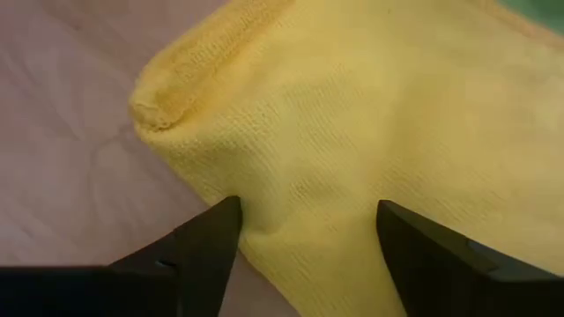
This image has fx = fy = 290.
Q1. What planar move lines the claw up with the yellow towel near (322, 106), no forward motion? Answer in a sentence.
A1. The sideways and vertical offset from the gripper's axis to the yellow towel is 0.005 m to the right and 0.035 m up.

Q2. Forward distance along the gripper's axis, fingertips to the yellow towel? Answer in a sentence.
A2. Along the tool axis, the yellow towel sits beyond the tool tip by 0.023 m.

